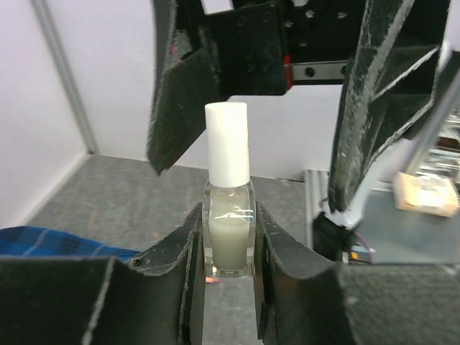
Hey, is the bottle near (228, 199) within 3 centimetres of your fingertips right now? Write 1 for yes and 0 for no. 0
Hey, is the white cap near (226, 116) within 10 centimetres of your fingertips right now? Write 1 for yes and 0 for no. 1
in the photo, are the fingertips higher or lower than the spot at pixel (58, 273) higher
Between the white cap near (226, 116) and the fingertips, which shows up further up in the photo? the white cap near (226, 116)
